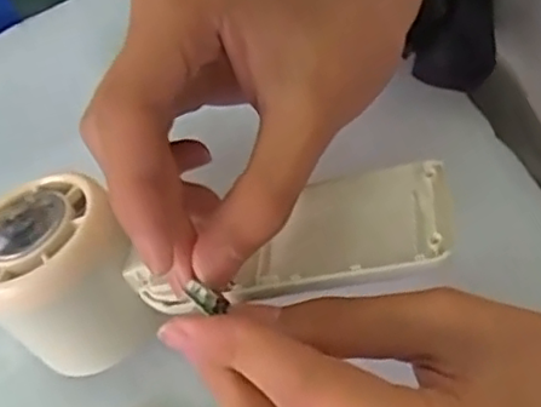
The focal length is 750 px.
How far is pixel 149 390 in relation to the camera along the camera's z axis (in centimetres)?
29.0

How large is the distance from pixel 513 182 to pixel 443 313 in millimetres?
142

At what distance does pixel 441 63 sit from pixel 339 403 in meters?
0.172

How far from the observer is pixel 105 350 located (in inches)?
10.51

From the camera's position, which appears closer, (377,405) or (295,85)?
(377,405)

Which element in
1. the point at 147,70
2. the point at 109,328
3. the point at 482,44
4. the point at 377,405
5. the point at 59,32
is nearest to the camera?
the point at 377,405

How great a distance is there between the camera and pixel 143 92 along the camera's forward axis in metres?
0.210

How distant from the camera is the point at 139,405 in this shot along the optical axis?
289mm

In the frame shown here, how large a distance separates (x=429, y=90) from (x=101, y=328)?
0.536 ft

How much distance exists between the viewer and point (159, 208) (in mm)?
209

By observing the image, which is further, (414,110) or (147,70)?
(414,110)

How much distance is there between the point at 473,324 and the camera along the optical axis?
0.212m

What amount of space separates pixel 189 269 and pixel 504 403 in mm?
97

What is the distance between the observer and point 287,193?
0.723ft

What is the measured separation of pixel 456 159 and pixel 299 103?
132 millimetres

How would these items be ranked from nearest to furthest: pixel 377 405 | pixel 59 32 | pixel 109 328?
pixel 377 405, pixel 109 328, pixel 59 32

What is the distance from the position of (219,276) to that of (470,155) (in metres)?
0.155

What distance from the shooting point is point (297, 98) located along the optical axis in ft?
0.735

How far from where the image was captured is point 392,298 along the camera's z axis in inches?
8.86

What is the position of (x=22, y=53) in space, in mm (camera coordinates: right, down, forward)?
(-117, -70, 359)

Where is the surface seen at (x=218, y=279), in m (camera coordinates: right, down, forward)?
(-0.015, 0.023, 0.225)

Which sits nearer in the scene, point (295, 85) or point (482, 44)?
point (295, 85)

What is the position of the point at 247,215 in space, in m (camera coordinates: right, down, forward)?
(-0.007, 0.003, 0.219)
